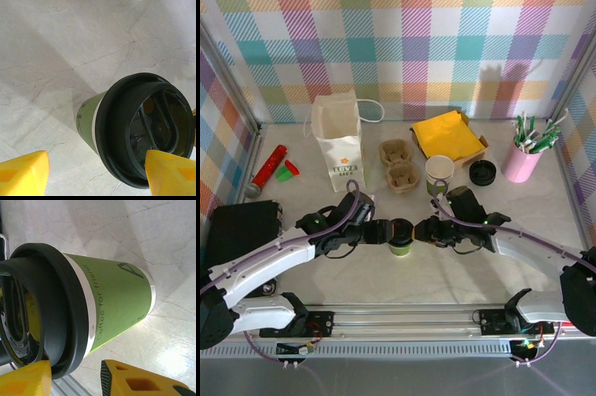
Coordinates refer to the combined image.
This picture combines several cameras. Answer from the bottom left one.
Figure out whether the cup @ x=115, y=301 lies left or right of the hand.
Right

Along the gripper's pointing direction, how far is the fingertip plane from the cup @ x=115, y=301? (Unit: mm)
Around 30 millimetres

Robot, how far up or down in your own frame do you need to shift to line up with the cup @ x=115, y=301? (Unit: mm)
Up by 26 millimetres

